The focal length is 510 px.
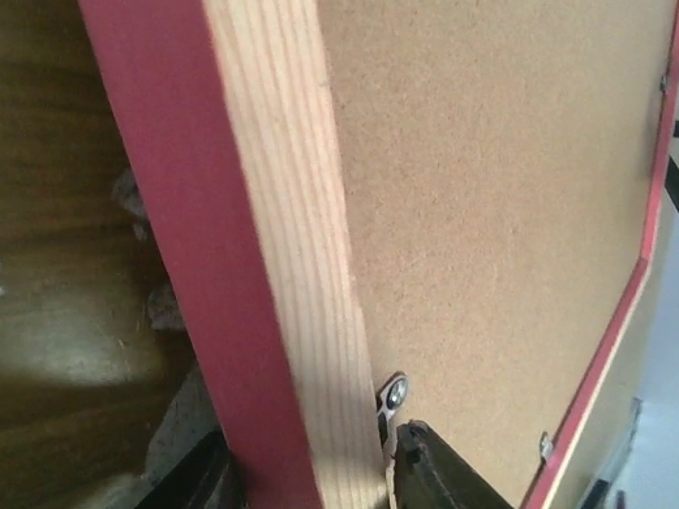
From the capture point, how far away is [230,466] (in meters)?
0.082

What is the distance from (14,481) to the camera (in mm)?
64

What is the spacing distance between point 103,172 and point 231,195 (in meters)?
0.023

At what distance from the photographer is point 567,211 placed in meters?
0.205

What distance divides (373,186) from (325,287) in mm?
39

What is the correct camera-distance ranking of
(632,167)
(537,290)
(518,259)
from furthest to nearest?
(632,167)
(537,290)
(518,259)

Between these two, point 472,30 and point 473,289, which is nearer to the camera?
point 472,30

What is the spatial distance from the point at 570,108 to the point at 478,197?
7.6 cm

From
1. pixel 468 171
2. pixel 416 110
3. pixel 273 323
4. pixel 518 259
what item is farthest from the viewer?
pixel 518 259

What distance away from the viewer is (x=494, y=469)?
0.617ft

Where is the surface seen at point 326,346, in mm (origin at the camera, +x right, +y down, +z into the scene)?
(-2, 12, 67)

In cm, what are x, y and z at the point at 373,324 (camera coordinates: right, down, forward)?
(0.7, 1.5, 10.6)

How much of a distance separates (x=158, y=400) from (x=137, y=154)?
0.041 meters

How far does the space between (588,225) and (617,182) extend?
48 millimetres

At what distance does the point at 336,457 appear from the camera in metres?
0.073

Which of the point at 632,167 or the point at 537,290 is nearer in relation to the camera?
the point at 537,290

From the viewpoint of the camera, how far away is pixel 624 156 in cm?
27.0

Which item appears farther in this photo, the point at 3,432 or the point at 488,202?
the point at 488,202

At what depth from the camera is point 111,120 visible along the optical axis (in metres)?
0.066

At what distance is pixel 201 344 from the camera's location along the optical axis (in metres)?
0.070

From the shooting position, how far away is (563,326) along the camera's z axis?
228mm

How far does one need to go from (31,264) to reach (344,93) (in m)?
0.056

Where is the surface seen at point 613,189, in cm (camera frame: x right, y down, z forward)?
(13.6, -3.2, 26.1)
